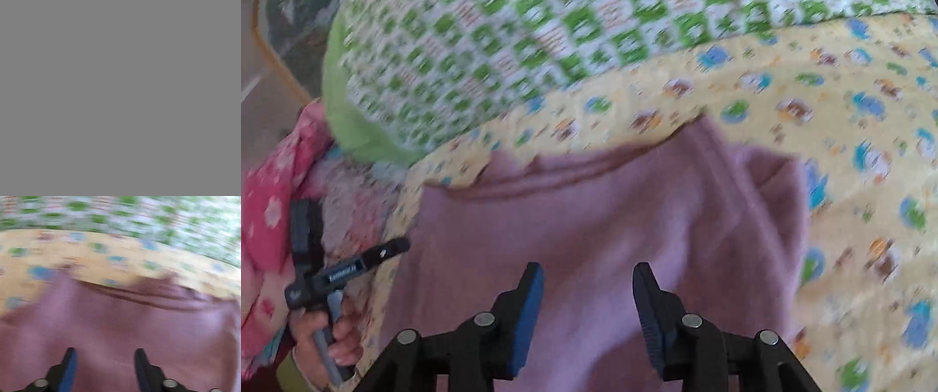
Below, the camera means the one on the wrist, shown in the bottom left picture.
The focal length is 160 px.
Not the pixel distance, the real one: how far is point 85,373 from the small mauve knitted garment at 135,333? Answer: 0.075 m
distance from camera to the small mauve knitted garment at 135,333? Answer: 0.191 m
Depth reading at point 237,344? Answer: 0.255 m
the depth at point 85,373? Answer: 0.152 m
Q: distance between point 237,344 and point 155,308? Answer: 0.209 m
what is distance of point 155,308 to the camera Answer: 0.213 m
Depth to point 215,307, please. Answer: 0.282 m
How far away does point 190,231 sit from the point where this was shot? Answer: 0.336 m
